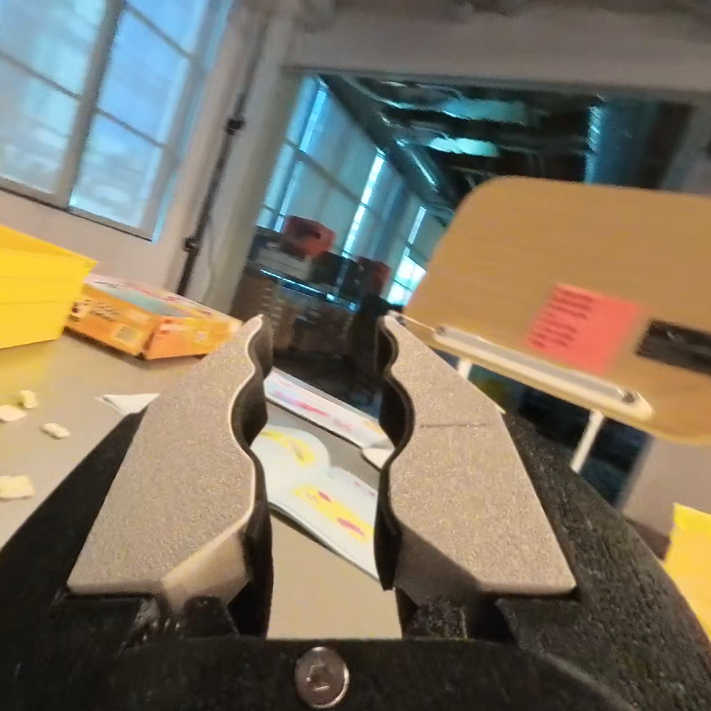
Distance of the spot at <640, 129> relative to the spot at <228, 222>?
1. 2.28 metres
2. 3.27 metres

2.

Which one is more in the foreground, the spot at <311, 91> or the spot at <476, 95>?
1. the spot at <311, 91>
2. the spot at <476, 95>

2.

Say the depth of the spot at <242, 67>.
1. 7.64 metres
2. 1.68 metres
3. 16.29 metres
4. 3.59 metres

4.

